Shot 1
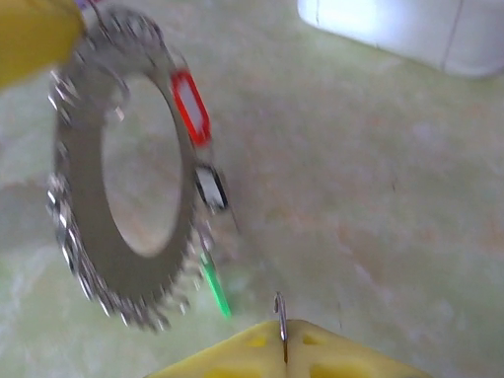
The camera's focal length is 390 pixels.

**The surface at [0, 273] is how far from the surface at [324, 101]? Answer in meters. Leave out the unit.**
0.325

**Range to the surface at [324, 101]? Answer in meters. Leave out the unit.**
0.381

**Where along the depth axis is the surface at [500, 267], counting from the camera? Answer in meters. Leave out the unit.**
0.259

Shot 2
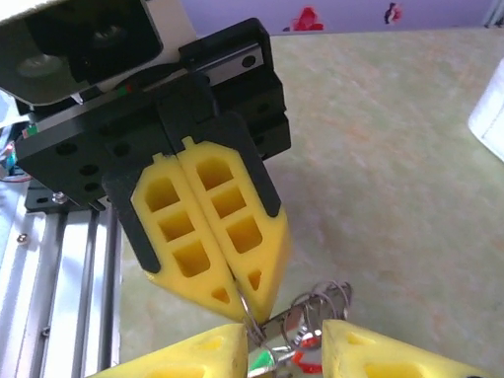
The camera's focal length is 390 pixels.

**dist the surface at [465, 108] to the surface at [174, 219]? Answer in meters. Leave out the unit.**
0.533

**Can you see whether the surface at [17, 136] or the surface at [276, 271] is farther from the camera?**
surface at [17, 136]

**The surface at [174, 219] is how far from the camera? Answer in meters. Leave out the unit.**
0.130

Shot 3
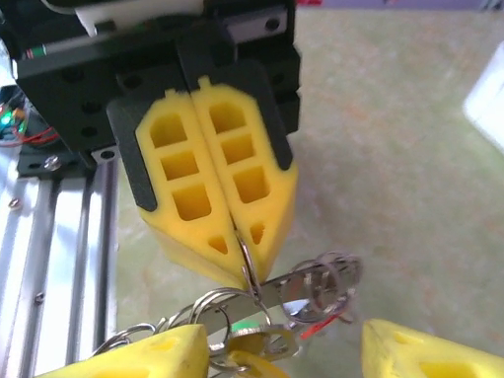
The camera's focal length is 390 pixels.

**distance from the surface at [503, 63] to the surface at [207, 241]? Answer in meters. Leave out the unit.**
0.475

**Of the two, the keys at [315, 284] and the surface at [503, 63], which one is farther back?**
surface at [503, 63]

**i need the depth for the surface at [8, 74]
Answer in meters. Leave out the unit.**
0.471

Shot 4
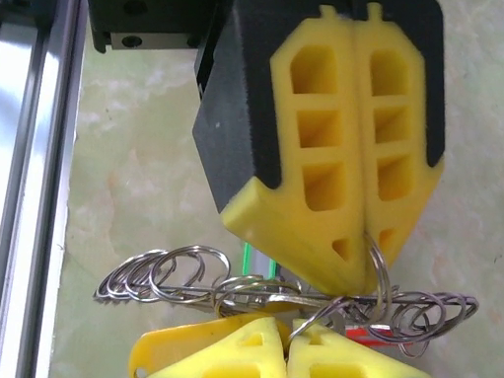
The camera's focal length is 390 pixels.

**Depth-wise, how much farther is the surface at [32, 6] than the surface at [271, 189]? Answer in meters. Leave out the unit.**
0.201

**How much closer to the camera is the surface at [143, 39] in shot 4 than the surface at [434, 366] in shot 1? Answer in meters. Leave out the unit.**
0.124

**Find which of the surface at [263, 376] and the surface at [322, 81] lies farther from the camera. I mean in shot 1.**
surface at [322, 81]

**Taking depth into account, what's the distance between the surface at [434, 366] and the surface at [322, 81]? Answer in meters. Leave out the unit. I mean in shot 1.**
0.282

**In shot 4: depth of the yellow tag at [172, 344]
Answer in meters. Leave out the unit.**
0.106

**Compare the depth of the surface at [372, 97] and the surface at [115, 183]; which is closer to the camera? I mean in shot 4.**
surface at [372, 97]

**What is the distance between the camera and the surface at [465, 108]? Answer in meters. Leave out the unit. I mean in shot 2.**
0.529

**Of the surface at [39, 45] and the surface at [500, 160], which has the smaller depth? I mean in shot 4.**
surface at [39, 45]

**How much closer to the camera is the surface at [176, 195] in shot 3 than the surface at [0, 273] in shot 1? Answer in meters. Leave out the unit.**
0.209

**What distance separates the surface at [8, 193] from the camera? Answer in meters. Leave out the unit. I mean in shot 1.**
0.378

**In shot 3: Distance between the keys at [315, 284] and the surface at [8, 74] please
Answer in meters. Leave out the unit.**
0.492

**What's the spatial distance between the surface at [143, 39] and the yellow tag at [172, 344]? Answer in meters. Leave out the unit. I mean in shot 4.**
0.085

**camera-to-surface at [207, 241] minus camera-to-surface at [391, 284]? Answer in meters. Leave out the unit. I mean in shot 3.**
-0.228

